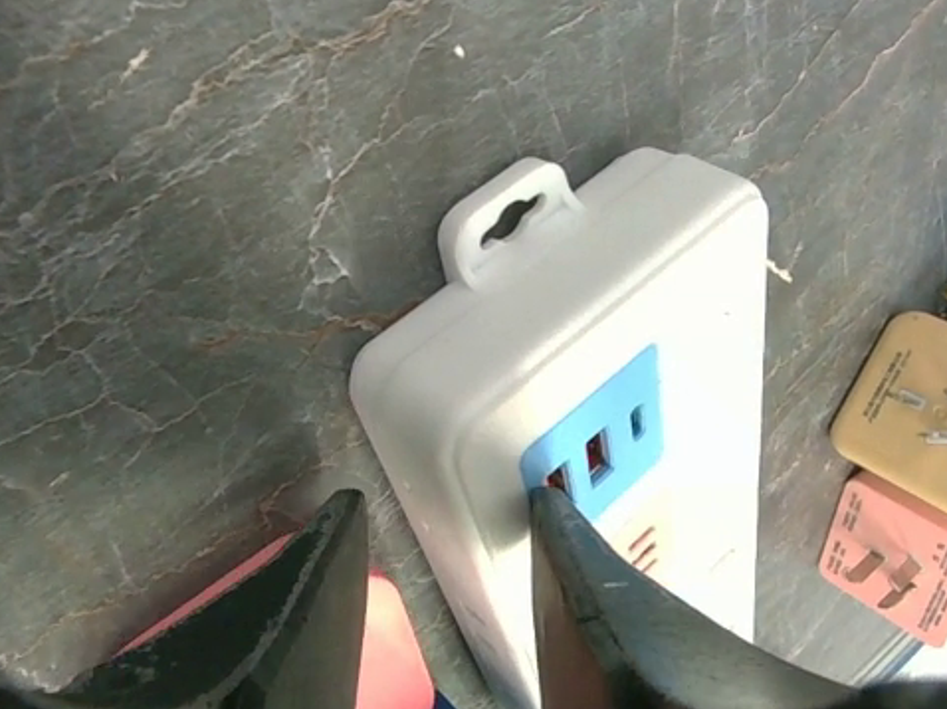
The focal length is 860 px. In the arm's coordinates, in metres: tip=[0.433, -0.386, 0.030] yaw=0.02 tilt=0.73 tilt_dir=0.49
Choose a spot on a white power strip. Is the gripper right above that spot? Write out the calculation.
White power strip: at (567, 373)
Spot straight below the gripper: (444, 501)
Gap right in the picture ≈ 0.016 m
Gap up in the picture ≈ 0.025 m
Picture right, in the arm's axes = (cos(yaw), sin(yaw)) = (cos(0.02), sin(0.02)) = (1.000, 0.020)
Picture up, in the arm's axes = (-sin(yaw), cos(yaw)) = (-0.020, 1.000)
Move = gap right × picture right + gap up × picture up = 0.016 × (1.000, 0.020) + 0.025 × (-0.020, 1.000) = (0.015, 0.025) m
New position = tip + move = (0.433, -0.386) + (0.015, 0.025) = (0.448, -0.361) m
Distance to move = √(0.015² + 0.025²) = 0.029 m
Lined up (within 0.02 m)? 0.029 ≥ 0.02, so no
